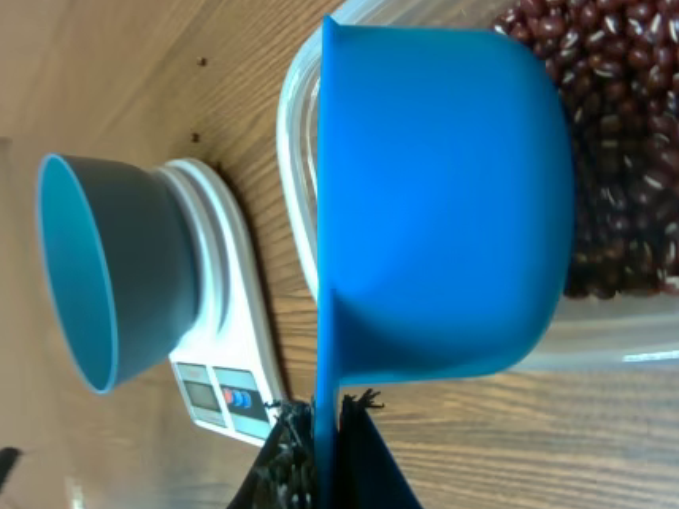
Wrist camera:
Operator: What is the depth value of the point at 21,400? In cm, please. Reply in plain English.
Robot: The point at 21,400 has a depth from the camera of 100 cm.
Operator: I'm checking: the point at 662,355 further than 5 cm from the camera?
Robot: Yes
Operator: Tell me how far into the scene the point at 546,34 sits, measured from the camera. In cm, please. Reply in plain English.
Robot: The point at 546,34 appears at a camera distance of 14 cm.
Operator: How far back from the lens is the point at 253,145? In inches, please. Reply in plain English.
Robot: The depth of the point at 253,145 is 14 in.
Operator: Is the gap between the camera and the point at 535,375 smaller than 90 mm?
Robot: No
